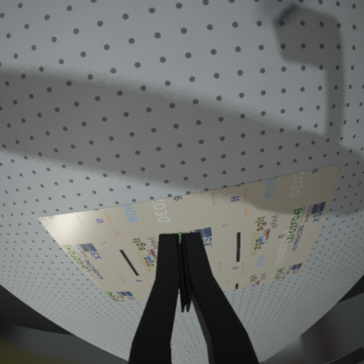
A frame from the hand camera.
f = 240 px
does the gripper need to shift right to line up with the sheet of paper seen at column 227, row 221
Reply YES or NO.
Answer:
YES.
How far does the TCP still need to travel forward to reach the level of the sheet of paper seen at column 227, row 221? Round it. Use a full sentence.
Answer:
Measured along the approach axis, the fingertips are short of the sheet of paper seen at column 227, row 221 by 8 cm.
